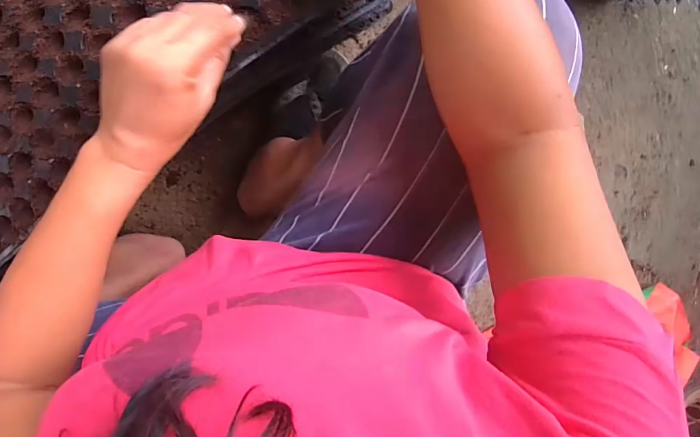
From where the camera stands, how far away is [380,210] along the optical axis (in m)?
0.349

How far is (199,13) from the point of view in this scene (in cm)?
24.3

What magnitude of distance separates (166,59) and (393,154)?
0.181 m

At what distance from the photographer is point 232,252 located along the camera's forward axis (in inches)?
14.75

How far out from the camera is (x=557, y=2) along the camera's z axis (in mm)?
287

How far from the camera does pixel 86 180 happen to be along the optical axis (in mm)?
248

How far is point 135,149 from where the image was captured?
0.251m

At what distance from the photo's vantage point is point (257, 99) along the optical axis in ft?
2.035

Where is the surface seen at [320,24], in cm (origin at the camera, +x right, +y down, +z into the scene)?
(-2.1, -19.0, 39.7)

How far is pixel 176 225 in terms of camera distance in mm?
671

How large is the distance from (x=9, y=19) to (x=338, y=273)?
373 millimetres

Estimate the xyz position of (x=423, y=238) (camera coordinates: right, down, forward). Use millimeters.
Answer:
(61, 16, 351)

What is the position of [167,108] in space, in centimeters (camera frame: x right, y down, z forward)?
(-10.9, -6.8, 24.1)

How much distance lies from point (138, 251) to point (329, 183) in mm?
384

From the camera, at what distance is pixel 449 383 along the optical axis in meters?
0.179
